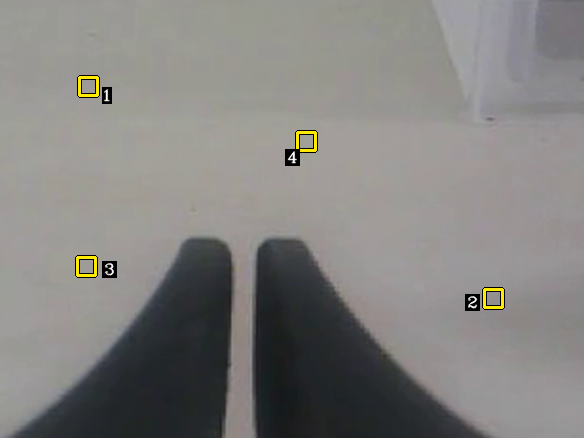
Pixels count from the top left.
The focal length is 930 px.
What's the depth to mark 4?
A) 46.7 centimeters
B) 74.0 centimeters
A
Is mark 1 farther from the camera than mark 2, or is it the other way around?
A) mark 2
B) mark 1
B
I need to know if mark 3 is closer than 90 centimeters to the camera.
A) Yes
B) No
A
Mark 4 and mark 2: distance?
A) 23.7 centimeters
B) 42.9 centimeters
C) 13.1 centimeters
C
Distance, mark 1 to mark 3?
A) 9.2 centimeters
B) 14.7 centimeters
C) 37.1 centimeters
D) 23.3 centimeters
B
